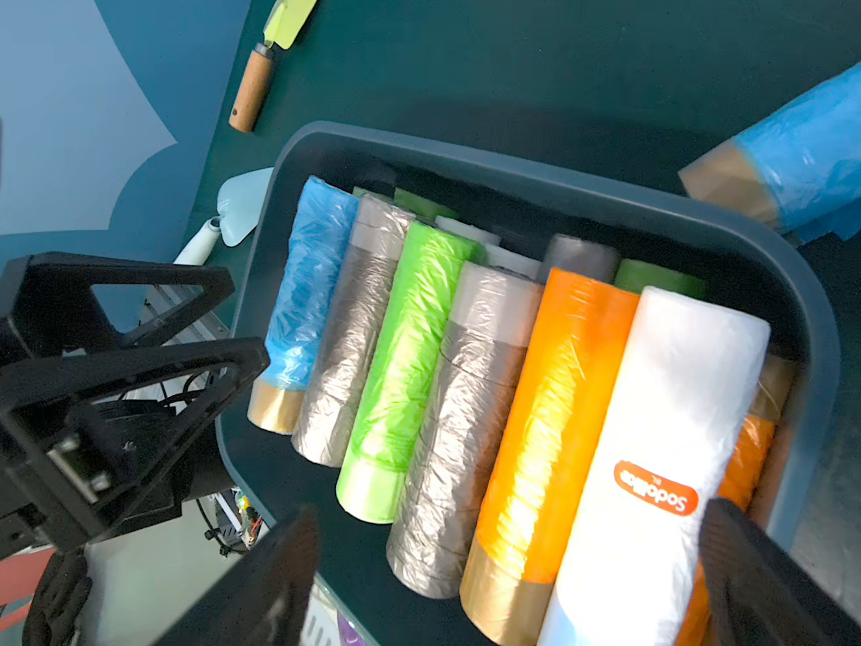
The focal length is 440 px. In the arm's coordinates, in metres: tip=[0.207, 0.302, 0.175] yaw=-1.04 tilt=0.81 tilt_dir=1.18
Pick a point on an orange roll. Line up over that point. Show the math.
Orange roll: pixel (756, 436)
Going straight down, the gripper lands at: (616, 471)
Error right in the picture ≈ 0.043 m
Error up in the picture ≈ 0.011 m
Picture right, in the arm's axes = (cos(yaw), sin(yaw)) = (cos(-1.04), sin(-1.04)) = (0.506, -0.862)
Picture up, in the arm's axes = (-sin(yaw), cos(yaw)) = (0.862, 0.506)
Move = error right × picture right + error up × picture up = 0.043 × (0.506, -0.862) + 0.011 × (0.862, 0.506) = (0.031, -0.031) m
Goal = tip + move = (0.207, 0.302) + (0.031, -0.031) = (0.238, 0.271) m
Distance to move = √(0.031² + (-0.031)²) = 0.044 m
Lined up already (within 0.02 m)? 0.044 ≥ 0.02, so no
